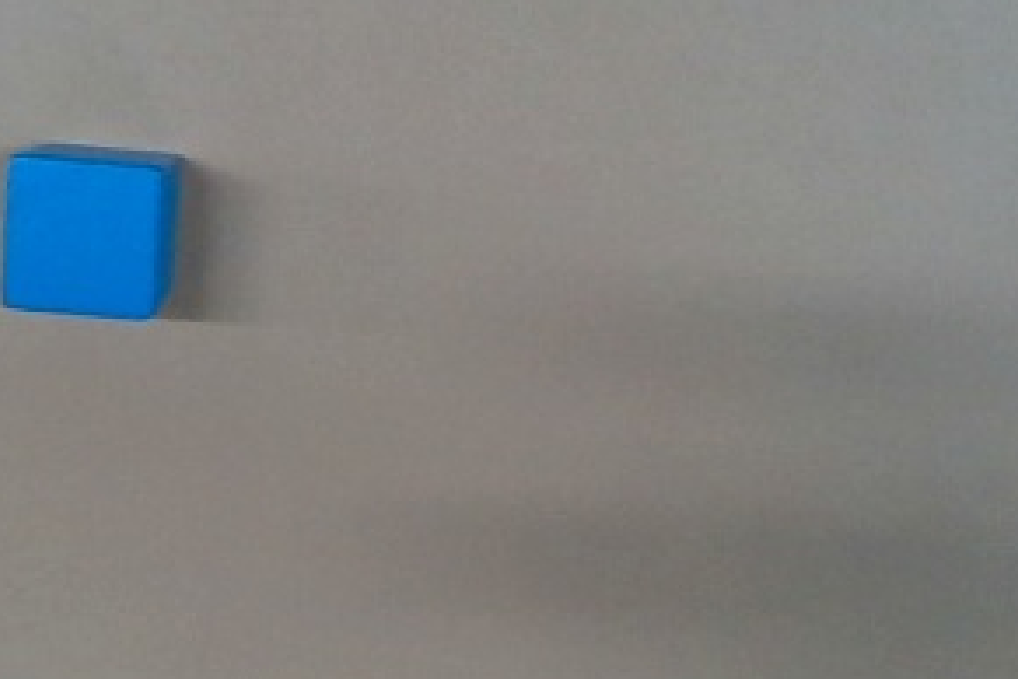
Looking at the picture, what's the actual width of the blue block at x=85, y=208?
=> 2.1 in
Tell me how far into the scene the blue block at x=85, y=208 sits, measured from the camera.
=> 16.7 in
